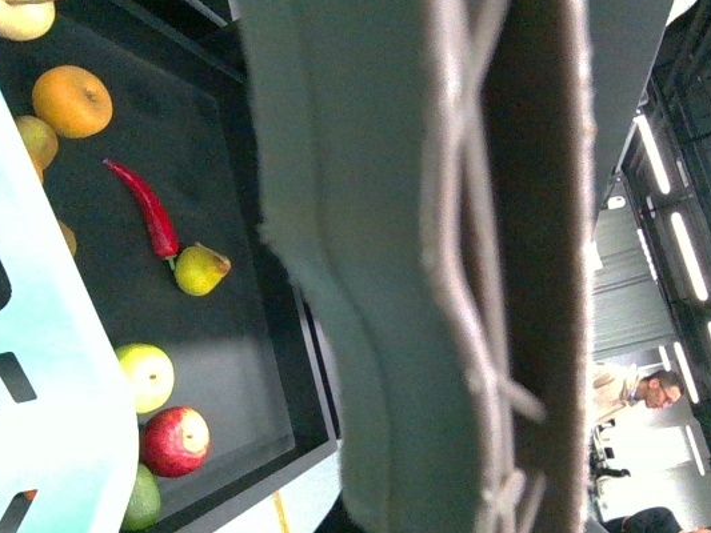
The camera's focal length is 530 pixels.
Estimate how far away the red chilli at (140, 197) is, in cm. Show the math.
True size ≈ 13.3 cm
Edges: (122, 166), (174, 255)
Size in the image = √((174 − 122)² + (255 − 166)²) = 103 px
Distance = focal length × true size ÷ size in the image = 530 × 13.3 ÷ 103 = 68.4 cm
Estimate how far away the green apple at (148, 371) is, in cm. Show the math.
True size ≈ 7.5 cm
Edges: (138, 343), (161, 406)
Size in the image = √((161 − 138)² + (406 − 343)²) = 67 px
Distance = focal length × true size ÷ size in the image = 530 × 7.5 ÷ 67 = 59.3 cm
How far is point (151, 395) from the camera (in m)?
0.583
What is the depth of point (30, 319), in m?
0.207
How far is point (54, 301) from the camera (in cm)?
20.6
